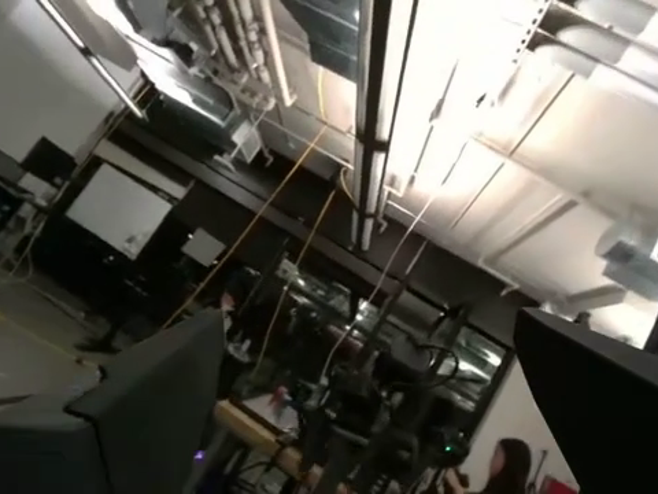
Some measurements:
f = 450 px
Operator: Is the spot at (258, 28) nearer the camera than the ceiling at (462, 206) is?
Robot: yes
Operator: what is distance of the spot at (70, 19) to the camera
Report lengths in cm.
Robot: 387.2 cm, roughly.
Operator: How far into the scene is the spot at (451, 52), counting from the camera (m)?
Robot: 2.216 m from the camera.
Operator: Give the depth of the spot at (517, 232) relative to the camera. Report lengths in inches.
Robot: About 148.3 in.
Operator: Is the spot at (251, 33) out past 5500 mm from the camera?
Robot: no
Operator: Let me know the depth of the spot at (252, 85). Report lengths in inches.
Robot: Estimated at 152.2 in.
